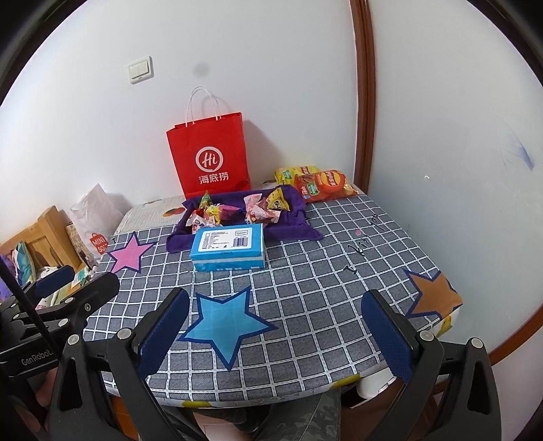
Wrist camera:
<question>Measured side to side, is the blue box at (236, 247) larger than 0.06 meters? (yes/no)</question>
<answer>Yes</answer>
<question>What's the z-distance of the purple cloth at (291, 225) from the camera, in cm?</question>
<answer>54.6 centimeters</answer>
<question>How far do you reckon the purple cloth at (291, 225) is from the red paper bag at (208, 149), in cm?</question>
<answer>33.2 centimeters</answer>
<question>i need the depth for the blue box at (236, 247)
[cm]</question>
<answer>41.7 centimeters</answer>
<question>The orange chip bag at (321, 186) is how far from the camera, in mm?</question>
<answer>631 millimeters</answer>
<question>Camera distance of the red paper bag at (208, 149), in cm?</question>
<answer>56.4 centimeters</answer>
